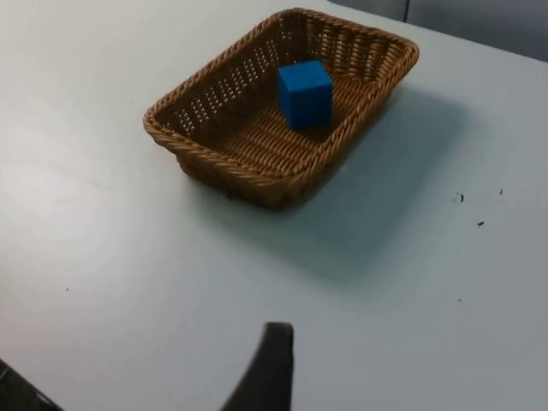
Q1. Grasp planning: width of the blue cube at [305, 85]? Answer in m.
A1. 0.064m

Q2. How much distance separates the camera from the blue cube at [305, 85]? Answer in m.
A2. 0.554m

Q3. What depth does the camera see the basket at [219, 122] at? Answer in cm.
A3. 59.9cm

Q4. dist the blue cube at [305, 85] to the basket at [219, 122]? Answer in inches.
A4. 4.3in

